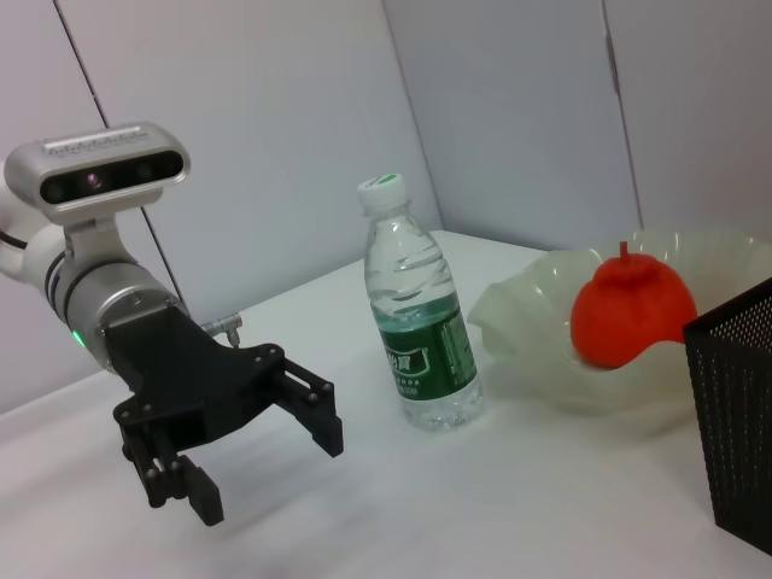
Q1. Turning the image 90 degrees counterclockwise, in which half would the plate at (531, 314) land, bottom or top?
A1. Top

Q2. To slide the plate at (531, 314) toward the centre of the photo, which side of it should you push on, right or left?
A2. Right

